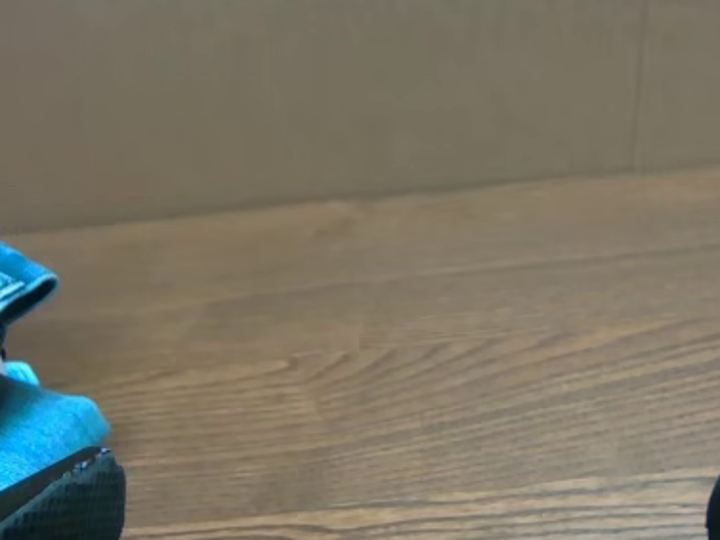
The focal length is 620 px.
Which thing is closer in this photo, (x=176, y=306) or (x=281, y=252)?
(x=176, y=306)

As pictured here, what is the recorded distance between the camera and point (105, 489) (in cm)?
9.5

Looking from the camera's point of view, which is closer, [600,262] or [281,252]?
[600,262]

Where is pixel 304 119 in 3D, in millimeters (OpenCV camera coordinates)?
(-51, -143, 594)

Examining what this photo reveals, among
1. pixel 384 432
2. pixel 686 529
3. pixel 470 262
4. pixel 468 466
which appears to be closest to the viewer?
pixel 686 529

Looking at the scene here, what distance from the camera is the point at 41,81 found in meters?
0.590

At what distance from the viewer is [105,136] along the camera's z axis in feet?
2.015

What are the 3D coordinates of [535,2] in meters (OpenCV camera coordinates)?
(0.154, -0.234, 0.526)

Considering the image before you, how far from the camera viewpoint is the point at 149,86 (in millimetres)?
586

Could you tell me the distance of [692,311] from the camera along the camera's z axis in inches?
15.26

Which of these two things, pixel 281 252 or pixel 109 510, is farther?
pixel 281 252

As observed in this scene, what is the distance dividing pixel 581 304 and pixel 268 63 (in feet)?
1.150

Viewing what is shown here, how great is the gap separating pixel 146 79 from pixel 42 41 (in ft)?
0.294

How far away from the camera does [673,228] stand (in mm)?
485

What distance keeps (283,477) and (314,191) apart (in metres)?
0.360

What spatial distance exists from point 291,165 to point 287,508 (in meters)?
0.383

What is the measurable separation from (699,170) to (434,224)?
0.270 m

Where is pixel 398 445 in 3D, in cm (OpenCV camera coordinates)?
(2.1, 9.3, 33.0)

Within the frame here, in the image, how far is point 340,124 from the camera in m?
0.595

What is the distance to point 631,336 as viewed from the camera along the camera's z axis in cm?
37.6

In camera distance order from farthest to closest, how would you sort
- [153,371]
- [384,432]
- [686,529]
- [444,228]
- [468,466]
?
[444,228] → [153,371] → [384,432] → [468,466] → [686,529]

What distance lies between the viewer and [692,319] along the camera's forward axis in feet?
1.252

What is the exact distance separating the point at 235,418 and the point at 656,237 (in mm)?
346
